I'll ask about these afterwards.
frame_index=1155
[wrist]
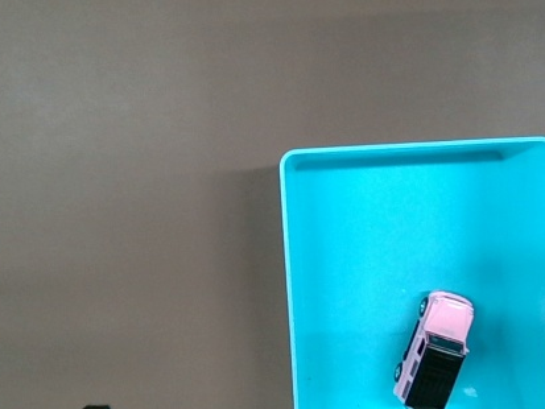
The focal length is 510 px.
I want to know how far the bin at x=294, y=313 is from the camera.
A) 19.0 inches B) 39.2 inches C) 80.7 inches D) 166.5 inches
A
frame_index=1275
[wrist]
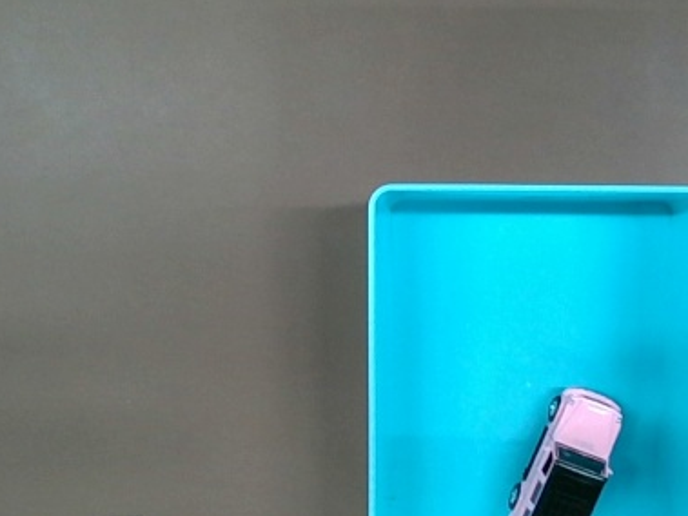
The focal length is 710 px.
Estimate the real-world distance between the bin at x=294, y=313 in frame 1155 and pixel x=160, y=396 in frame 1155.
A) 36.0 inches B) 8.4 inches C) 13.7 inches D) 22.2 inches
B
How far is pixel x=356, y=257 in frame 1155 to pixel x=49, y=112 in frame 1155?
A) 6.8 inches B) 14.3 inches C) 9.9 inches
B
